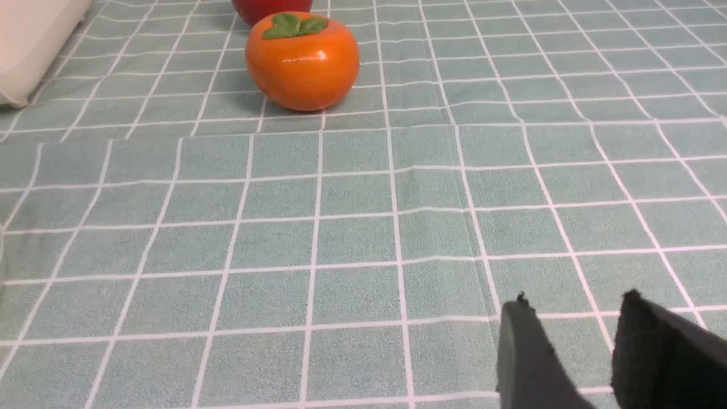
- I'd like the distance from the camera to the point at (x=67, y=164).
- 35.6 cm
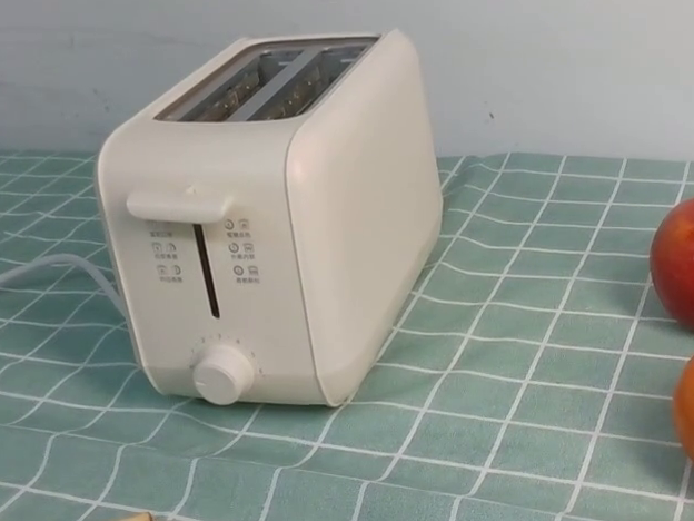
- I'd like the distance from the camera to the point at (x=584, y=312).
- 63.1 cm
